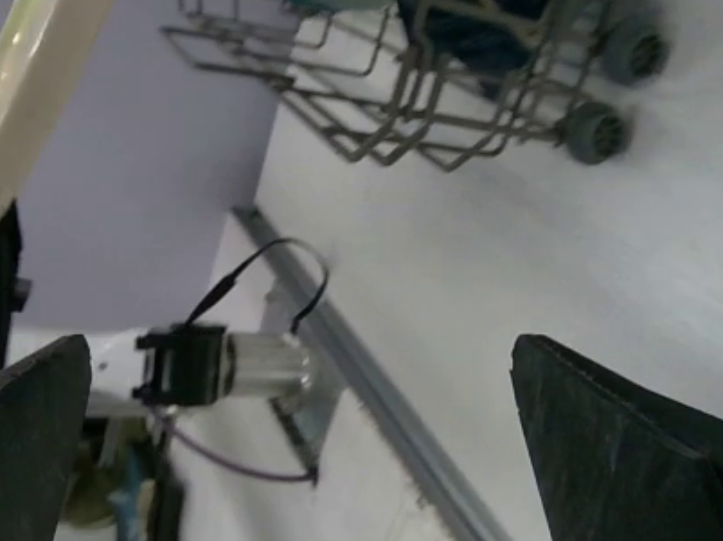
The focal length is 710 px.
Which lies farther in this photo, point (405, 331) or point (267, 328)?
point (267, 328)

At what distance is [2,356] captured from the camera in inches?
11.33

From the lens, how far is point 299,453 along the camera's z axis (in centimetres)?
71.6

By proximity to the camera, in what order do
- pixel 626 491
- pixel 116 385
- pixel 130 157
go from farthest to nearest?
pixel 130 157 > pixel 116 385 > pixel 626 491

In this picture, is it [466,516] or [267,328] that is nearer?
[466,516]

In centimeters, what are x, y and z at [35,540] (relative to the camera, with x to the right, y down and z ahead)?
(-5.5, 4.5, 11.6)

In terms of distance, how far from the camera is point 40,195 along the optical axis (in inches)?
32.69

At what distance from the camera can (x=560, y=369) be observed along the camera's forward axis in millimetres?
124

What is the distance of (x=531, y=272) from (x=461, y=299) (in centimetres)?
7.4

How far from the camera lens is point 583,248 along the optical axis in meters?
0.426

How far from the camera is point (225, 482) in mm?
905

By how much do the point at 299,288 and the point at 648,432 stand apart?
66.1cm

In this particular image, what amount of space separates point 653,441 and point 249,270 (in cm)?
78.8

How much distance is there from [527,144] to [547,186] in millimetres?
35

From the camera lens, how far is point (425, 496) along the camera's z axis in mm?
537

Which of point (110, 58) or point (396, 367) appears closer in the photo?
point (396, 367)

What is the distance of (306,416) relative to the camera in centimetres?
70.9

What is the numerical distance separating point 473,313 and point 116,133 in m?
0.534

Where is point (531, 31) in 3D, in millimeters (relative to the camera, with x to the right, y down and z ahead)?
(85, -121, 358)

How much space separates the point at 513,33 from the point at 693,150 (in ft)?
0.357

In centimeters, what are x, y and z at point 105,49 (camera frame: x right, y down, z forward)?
(-29.4, -25.4, 78.0)

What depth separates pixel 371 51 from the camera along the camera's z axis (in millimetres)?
652

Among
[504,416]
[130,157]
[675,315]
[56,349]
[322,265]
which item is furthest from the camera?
[130,157]
